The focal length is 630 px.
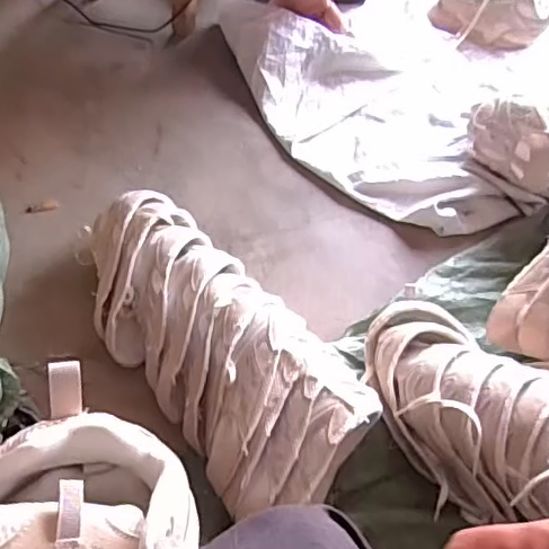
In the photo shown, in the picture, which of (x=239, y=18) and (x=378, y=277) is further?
(x=239, y=18)

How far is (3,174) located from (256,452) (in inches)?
25.28

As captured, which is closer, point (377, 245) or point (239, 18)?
point (377, 245)

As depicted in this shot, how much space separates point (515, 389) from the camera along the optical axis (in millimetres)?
739

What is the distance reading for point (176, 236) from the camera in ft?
2.808

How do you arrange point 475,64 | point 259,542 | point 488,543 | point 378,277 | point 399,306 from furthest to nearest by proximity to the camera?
point 475,64 → point 378,277 → point 399,306 → point 259,542 → point 488,543

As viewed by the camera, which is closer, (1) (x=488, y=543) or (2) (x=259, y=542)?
(1) (x=488, y=543)

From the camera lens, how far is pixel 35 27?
1253mm

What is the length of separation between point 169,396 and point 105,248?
0.237 m

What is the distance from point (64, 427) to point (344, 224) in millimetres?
826

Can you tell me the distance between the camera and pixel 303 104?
1.216m

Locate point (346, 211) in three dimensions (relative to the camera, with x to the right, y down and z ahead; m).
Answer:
(0.124, -0.110, 1.102)

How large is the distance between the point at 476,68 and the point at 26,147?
0.954 m

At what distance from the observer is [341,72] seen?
4.104 ft

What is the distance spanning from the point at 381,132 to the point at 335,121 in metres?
0.090

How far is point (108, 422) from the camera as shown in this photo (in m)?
0.323

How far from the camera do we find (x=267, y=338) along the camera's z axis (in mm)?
771

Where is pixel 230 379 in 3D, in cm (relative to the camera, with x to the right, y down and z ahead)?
(-5.4, 12.6, 76.3)

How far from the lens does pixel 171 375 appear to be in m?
0.802

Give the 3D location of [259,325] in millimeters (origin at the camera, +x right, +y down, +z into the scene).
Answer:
(-19, 62, 784)

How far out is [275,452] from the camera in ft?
2.365

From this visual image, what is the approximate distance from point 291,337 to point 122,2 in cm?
95.6

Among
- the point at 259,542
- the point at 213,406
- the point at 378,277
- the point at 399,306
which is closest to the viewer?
the point at 259,542
